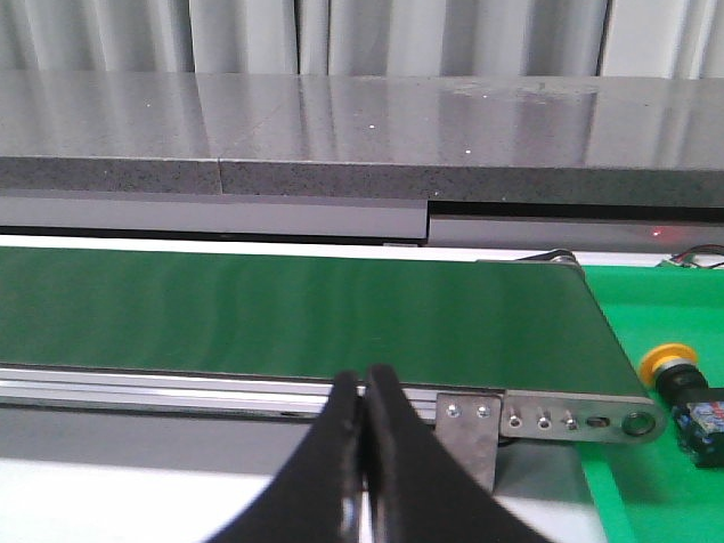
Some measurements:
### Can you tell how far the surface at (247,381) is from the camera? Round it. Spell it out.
Thirty-one centimetres

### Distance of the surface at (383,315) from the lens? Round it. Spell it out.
Thirty-seven centimetres

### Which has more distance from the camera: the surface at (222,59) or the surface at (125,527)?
The surface at (222,59)

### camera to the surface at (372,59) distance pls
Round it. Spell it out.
One hundred twenty-one centimetres

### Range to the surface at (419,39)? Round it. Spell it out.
One hundred sixteen centimetres

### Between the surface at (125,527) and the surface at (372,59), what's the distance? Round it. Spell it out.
One hundred nine centimetres

